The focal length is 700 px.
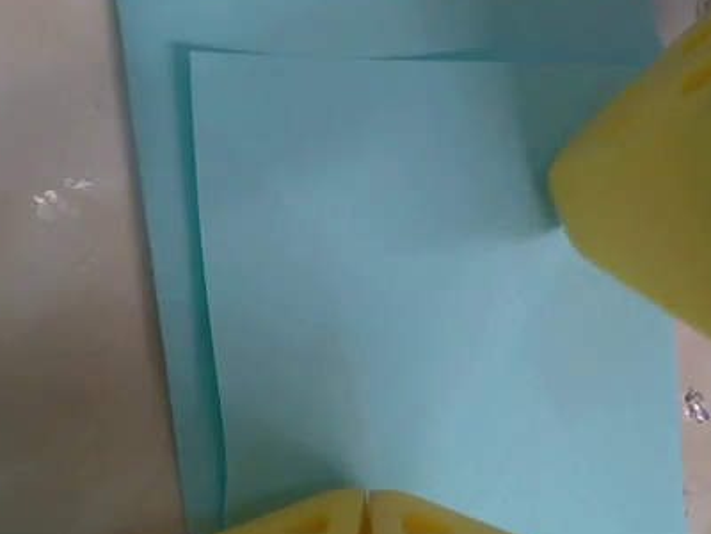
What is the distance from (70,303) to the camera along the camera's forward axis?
7.4 cm

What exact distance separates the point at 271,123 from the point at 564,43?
0.056 metres

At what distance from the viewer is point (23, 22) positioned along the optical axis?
0.230ft

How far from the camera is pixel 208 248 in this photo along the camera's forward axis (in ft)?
0.269

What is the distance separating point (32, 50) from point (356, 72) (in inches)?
1.56

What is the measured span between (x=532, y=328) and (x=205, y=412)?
56 millimetres

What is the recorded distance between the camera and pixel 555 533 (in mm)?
118

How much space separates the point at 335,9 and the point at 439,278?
40 millimetres

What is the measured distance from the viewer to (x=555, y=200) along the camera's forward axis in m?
0.109

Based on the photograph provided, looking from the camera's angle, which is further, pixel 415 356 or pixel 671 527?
pixel 671 527

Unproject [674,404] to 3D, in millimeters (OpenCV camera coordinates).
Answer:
(63, 27, 136)

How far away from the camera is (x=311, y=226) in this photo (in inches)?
3.53

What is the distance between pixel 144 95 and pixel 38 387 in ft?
0.109

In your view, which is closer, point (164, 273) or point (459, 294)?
point (164, 273)

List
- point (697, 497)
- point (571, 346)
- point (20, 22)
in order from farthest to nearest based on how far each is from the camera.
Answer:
point (697, 497) → point (571, 346) → point (20, 22)

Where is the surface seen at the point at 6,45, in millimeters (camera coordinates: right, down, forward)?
(-35, -22, 69)

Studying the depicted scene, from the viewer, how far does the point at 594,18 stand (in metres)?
0.118

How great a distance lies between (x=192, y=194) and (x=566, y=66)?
0.223ft

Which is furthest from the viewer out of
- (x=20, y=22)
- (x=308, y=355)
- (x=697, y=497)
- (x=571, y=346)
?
(x=697, y=497)

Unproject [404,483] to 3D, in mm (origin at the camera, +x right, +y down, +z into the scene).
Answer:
(7, 31, 100)

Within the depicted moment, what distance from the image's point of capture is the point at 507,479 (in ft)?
0.365

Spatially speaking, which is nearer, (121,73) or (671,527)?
(121,73)

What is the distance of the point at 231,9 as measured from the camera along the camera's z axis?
0.270ft
